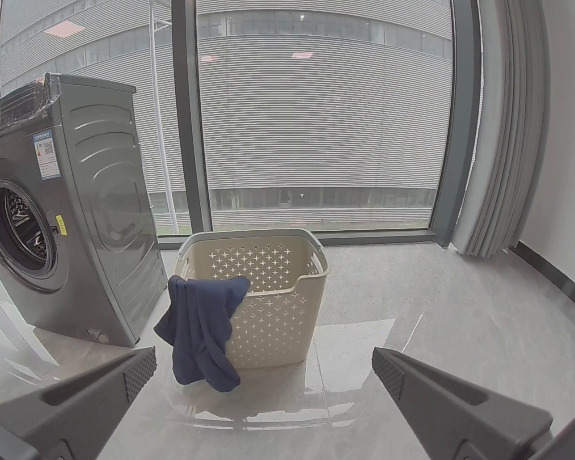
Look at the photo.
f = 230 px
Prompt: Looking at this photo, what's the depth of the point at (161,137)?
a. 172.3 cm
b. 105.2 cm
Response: b

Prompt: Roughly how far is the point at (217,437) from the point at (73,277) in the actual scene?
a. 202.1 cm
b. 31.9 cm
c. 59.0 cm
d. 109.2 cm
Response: c

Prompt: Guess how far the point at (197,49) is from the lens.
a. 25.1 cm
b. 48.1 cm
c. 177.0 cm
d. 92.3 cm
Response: d

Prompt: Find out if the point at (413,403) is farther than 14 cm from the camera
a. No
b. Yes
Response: a

